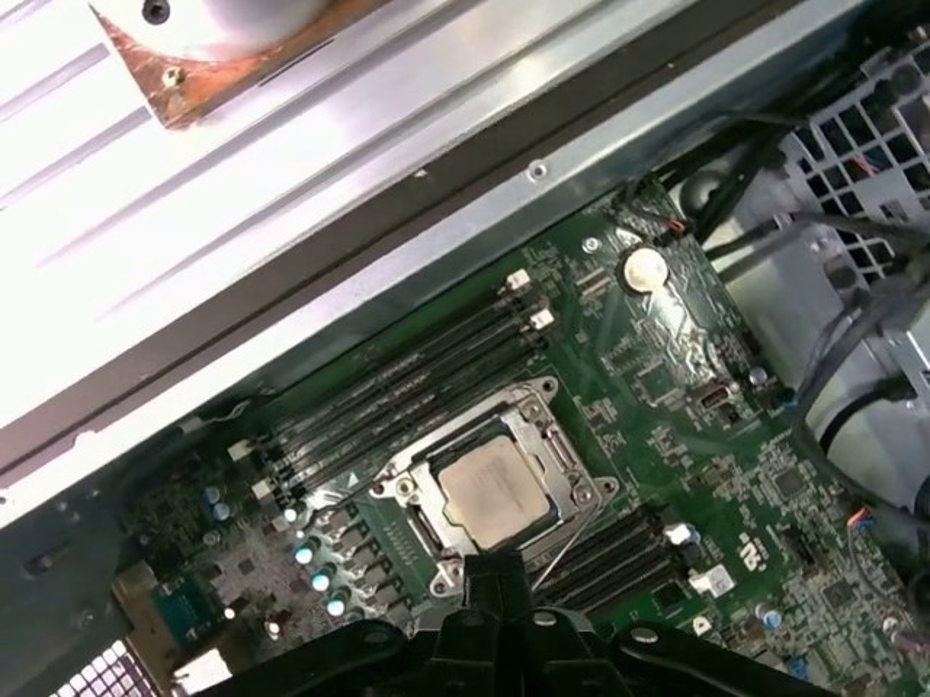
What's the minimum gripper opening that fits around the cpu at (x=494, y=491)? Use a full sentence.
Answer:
The cpu at (x=494, y=491) has a width of 1.7 inches.
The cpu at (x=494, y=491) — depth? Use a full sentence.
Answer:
The range from the camera to the cpu at (x=494, y=491) is 10.4 inches.
